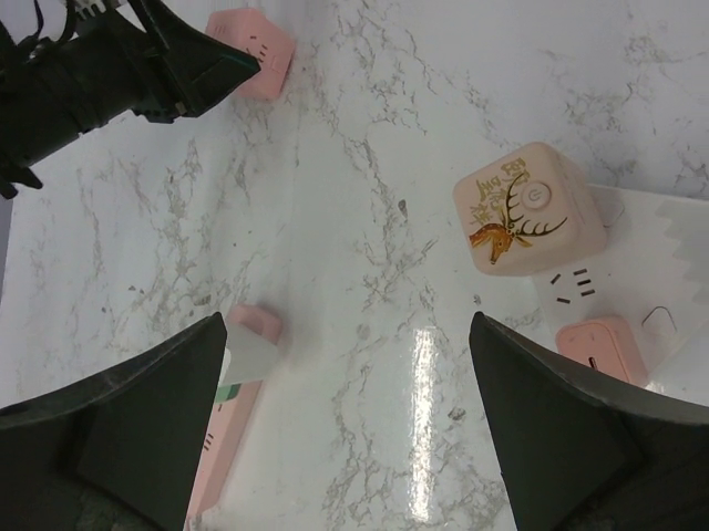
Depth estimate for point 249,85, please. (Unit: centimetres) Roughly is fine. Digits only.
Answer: 40
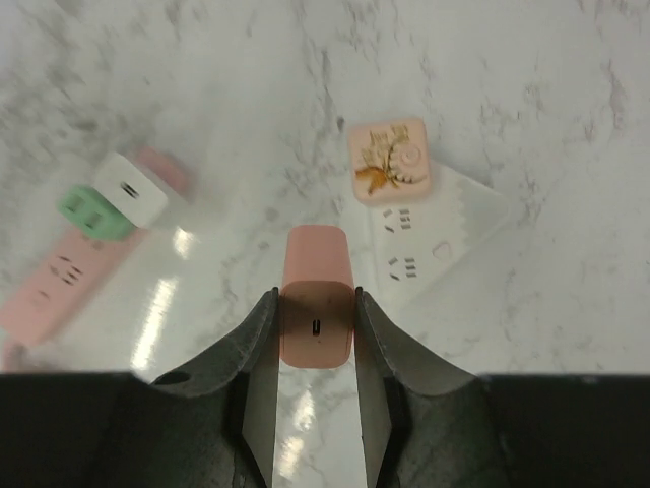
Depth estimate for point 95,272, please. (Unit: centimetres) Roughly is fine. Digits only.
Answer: 34
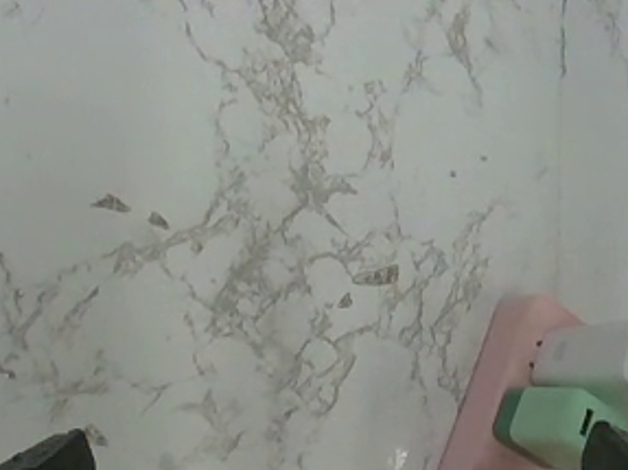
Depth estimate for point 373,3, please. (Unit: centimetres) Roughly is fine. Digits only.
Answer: 43
